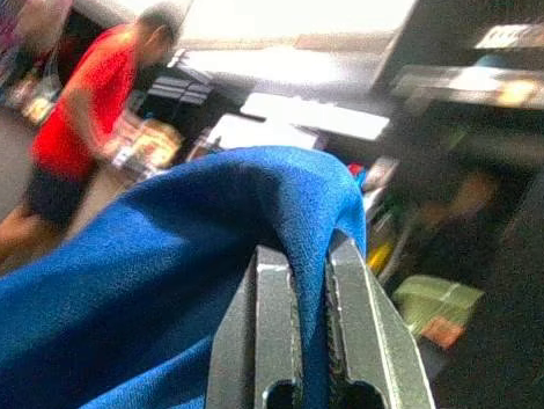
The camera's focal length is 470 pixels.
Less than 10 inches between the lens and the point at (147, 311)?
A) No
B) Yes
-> B
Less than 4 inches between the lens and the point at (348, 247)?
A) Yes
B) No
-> A
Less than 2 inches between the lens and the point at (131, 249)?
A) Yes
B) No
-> B
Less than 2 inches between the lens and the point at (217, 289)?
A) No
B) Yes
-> A
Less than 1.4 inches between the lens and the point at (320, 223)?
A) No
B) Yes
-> A
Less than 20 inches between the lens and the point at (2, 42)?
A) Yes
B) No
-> B
